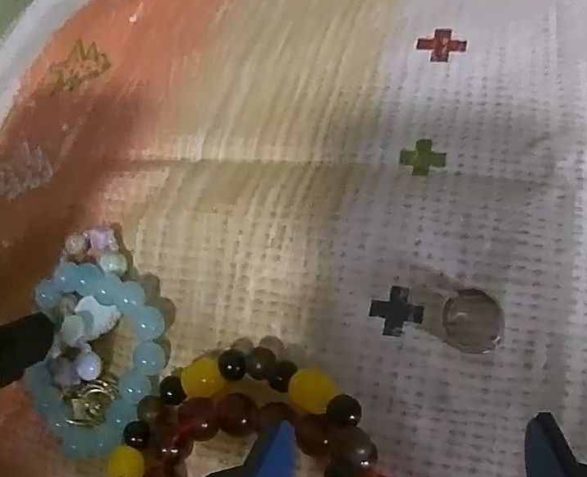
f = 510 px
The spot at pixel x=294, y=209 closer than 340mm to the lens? yes
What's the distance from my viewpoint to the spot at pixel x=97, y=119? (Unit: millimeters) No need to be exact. 228mm
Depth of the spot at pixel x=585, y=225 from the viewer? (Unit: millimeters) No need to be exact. 144mm
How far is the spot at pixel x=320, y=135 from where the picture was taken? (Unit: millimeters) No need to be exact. 188mm
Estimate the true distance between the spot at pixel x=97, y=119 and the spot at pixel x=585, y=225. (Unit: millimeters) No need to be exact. 215mm
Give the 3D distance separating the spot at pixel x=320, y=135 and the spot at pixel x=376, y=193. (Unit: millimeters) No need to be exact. 35mm
